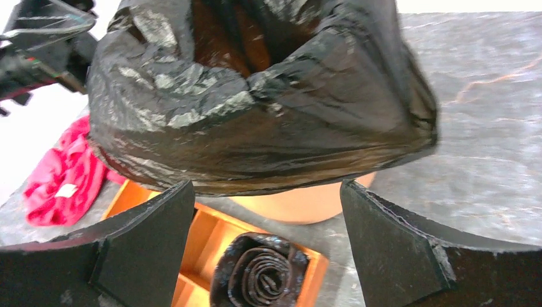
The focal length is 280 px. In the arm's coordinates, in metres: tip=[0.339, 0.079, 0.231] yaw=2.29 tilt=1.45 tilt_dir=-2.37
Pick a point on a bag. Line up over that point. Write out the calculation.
Bag: at (326, 118)
Going straight down, the gripper lands at: (333, 261)
Error right in the picture ≈ 0.036 m, after correcting for the viewing angle (in raw pixels, the point is left of the landing spot)
Error up in the picture ≈ 0.034 m
Picture right, in the arm's axes = (cos(yaw), sin(yaw)) = (cos(2.29), sin(2.29)) = (-0.659, 0.752)
Picture up, in the arm's axes = (-sin(yaw), cos(yaw)) = (-0.752, -0.659)
Move = error right · picture right + error up · picture up = 0.036 · (-0.659, 0.752) + 0.034 · (-0.752, -0.659) = (-0.049, 0.005) m
Goal = tip + move = (0.339, 0.079) + (-0.049, 0.005) = (0.290, 0.084) m
Distance to move = √((-0.049)² + 0.005²) = 0.049 m
Lined up to begin with (within 0.02 m)? 0.049 ≥ 0.02, so no
